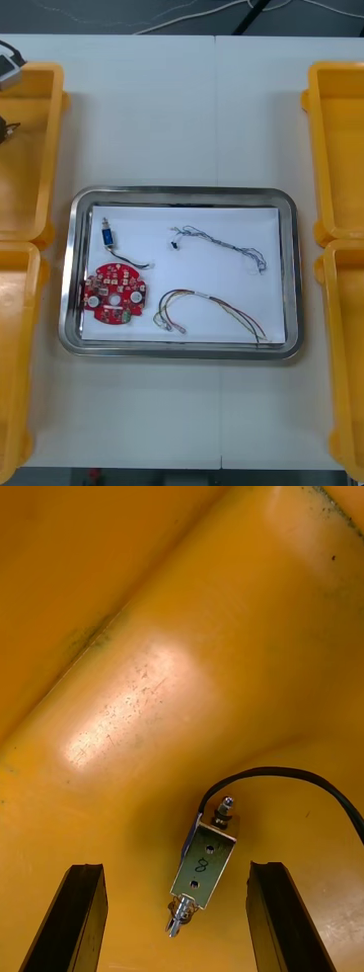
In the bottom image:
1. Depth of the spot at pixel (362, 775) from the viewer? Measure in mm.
106 millimetres.
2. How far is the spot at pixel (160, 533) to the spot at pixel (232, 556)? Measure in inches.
0.9 inches.
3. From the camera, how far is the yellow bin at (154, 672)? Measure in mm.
110 millimetres.
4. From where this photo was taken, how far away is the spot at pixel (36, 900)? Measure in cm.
14.1 centimetres.
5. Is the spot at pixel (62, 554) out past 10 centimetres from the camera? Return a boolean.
False
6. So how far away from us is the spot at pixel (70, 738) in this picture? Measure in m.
0.121 metres.
